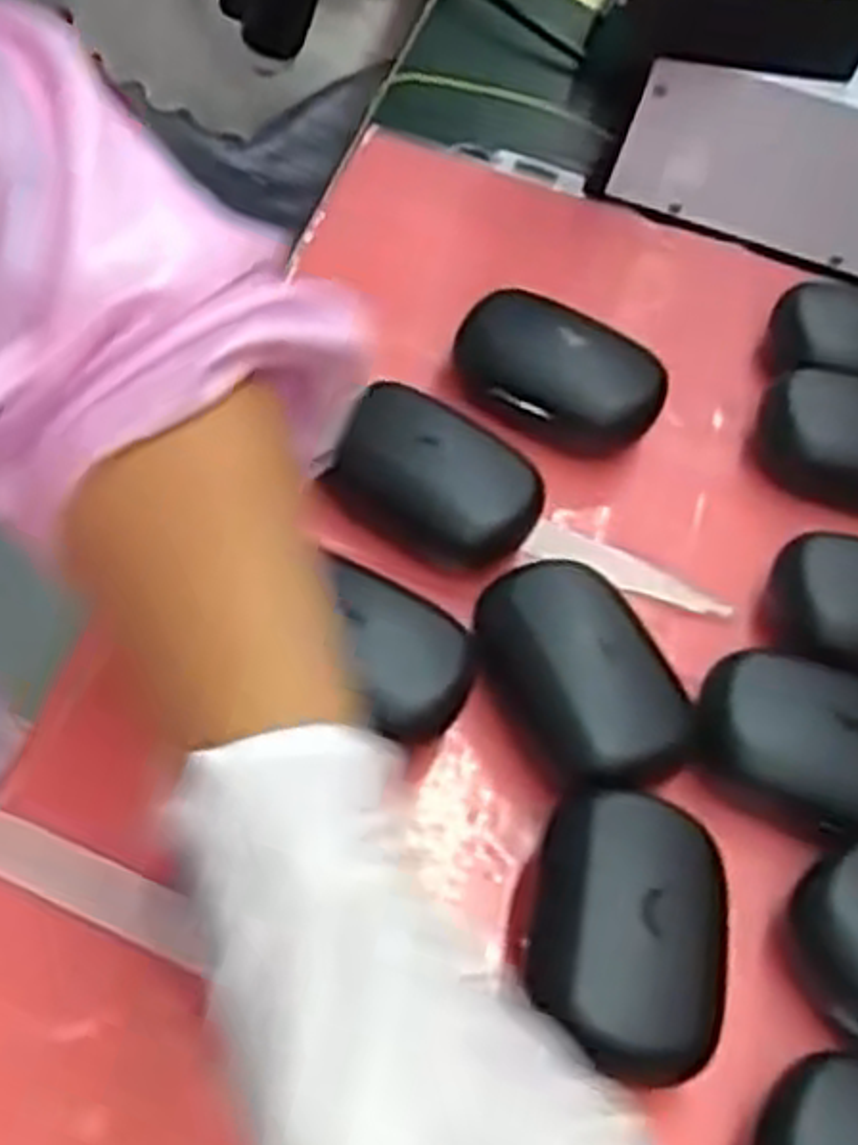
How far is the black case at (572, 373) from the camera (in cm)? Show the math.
Edges: (460, 326), (654, 424)
Actual span ~ 9.1 cm
Span in the image = sqrt((654 - 460)**2 + (424 - 326)**2) = 217 px
Focal length ~ 1290 px
Depth = focal length * actual span / span in the image = 1290 * 9.1 / 217 = 54.1 cm
